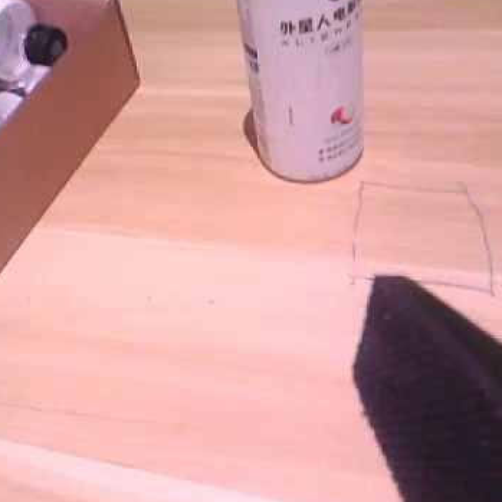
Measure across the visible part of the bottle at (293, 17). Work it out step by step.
True size ~ 6.3 cm
Opposite edges: (240, 19), (362, 15)
Size in the image = sqrt((362 - 240)**2 + (19 - 15)**2) = 122 px
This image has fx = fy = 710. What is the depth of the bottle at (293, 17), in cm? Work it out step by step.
Depth = focal length * true size / size in the image = 710 * 6.3 / 122 = 36.7 cm
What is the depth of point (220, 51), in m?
0.57
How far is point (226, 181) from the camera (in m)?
0.45
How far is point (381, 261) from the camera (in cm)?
38.5
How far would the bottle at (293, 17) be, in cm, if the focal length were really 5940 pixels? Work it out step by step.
Depth = focal length * true size / size in the image = 5940 * 6.3 / 122 = 306.7 cm
